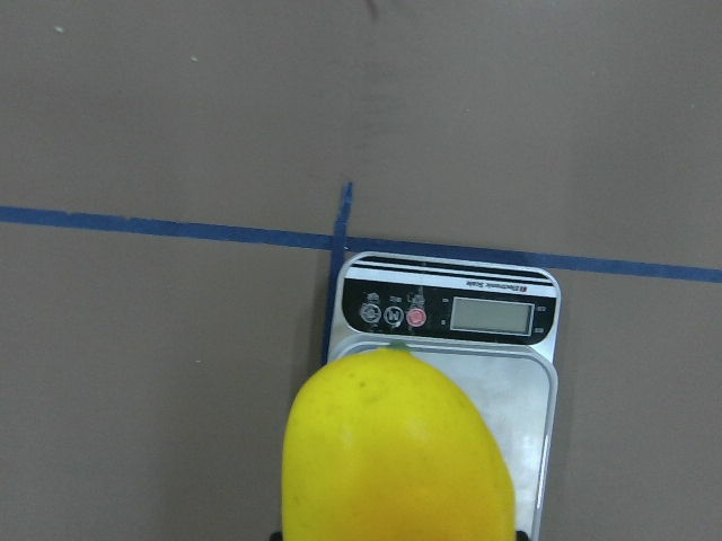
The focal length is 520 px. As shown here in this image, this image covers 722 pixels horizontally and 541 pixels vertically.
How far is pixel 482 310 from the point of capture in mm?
339

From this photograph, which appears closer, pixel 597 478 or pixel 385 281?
pixel 385 281

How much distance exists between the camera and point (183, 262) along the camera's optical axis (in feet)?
1.09

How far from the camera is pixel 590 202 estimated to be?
0.37 m

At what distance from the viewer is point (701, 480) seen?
396mm

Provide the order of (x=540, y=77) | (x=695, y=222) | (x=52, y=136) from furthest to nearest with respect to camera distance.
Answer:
1. (x=695, y=222)
2. (x=540, y=77)
3. (x=52, y=136)

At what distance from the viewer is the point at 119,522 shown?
1.117 feet

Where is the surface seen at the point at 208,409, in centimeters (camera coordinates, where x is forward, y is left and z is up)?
(34.1, 10.0, -8.9)

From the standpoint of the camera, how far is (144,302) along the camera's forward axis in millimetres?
331

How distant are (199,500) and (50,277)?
0.17 meters

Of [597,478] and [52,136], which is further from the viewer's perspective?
[597,478]

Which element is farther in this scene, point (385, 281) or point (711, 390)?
point (711, 390)

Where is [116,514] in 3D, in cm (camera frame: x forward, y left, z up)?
(34.0, 15.9, -15.8)

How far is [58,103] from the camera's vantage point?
315 millimetres

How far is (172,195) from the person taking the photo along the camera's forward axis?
0.33 meters

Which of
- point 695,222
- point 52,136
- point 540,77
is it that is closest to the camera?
point 52,136

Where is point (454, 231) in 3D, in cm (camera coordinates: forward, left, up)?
(35.4, -6.3, 2.8)

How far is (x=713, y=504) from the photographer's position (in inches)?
15.74

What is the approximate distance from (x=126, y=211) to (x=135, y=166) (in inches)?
1.12

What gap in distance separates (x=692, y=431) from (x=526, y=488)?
0.15 meters

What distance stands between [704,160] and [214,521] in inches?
16.70

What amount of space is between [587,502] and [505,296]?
0.571 ft

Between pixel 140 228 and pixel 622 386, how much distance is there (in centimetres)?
35.0
